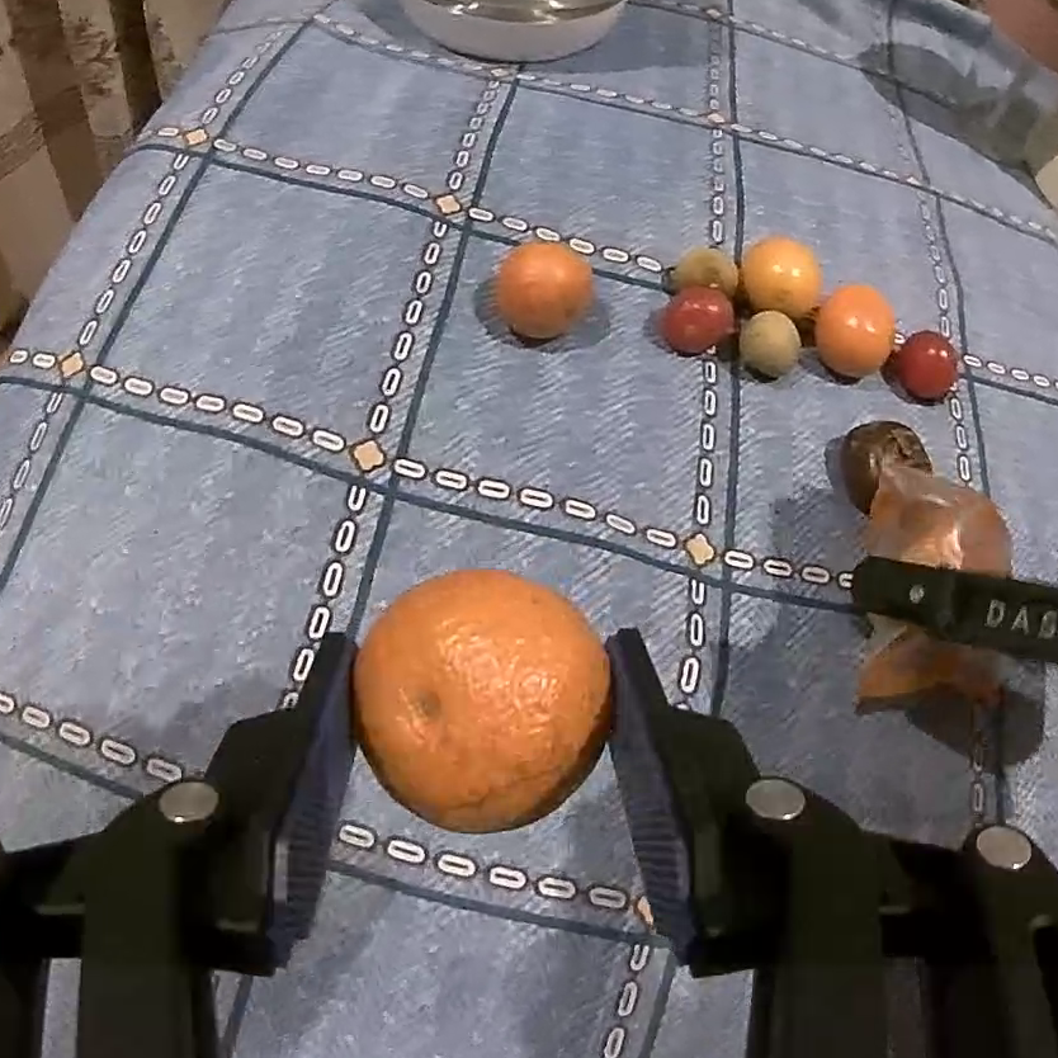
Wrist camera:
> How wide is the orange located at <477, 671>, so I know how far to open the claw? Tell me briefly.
My estimate is 3.6 centimetres.
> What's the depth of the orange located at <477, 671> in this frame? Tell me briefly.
10.2 centimetres or so.
